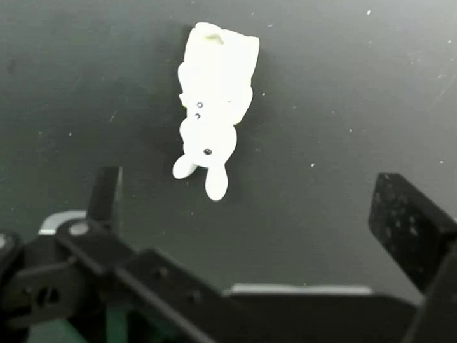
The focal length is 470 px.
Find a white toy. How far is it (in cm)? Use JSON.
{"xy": [217, 74], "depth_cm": 25.8}
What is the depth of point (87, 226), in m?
0.116
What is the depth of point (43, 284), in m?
0.112
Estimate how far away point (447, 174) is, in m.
0.292
